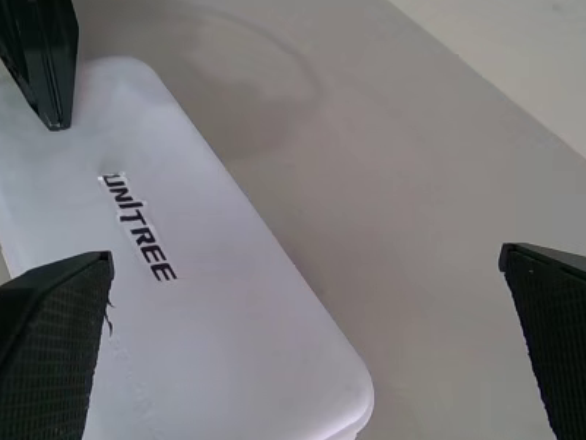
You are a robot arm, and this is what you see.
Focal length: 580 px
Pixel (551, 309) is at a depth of 9 cm.
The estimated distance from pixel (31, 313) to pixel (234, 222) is 16 cm.
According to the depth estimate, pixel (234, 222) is 23 cm from the camera.
